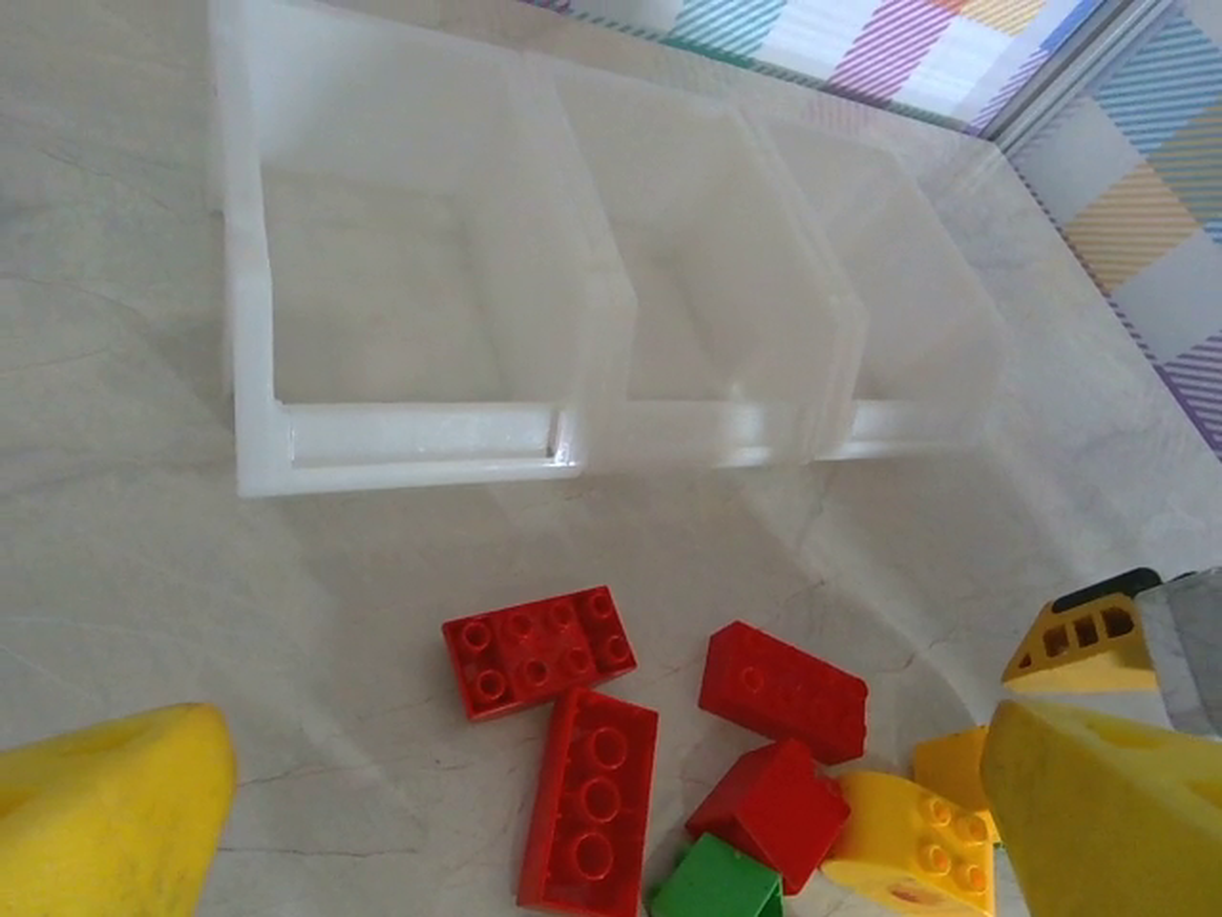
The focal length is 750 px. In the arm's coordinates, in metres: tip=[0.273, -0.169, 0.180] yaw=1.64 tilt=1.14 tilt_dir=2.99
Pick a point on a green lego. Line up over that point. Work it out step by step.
Green lego: pixel (715, 879)
Spot straight below the gripper: (355, 891)
Gap right in the image ≈ 0.106 m
Gap up in the image ≈ 0.006 m
Image right, in the arm's axes = (cos(yaw), sin(yaw)) = (cos(1.64), sin(1.64)) = (-0.069, 0.998)
Image up, in the arm's axes = (-sin(yaw), cos(yaw)) = (-0.998, -0.069)
Move = gap right × image right + gap up × image up = 0.106 × (-0.069, 0.998) + 0.006 × (-0.998, -0.069) = (-0.013, 0.105) m
Target = tip + move = (0.273, -0.169) + (-0.013, 0.105) = (0.260, -0.064) m
Length of the move = √((-0.013)² + 0.105²) = 0.106 m
Lined up before the move (within 0.02 m)? 0.106 ≥ 0.02, so no
